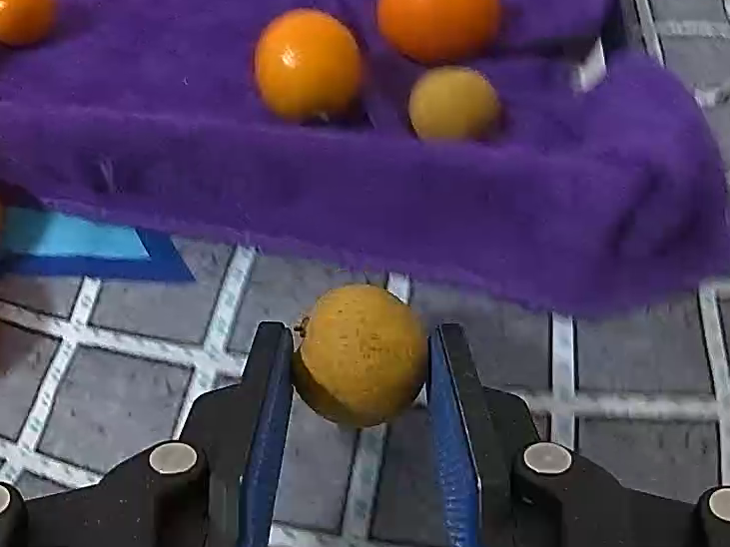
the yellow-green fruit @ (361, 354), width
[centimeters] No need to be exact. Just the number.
2
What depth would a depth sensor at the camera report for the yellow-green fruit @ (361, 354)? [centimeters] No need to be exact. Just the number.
11
